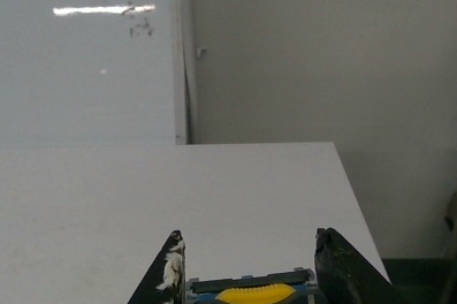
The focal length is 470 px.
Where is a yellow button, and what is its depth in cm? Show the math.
Position in the image: (260, 296)
Edge pixels: (219, 300), (292, 293)
Span in pixels = √((292 - 219)² + (300 - 293)²) = 73 px
Actual span ≈ 1.4 cm
Distance = focal length × actual span / span in pixels = 470 × 1.4 / 73 = 9.0 cm
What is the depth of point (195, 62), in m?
0.774
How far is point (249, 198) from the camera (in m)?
0.663
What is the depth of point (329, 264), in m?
0.093
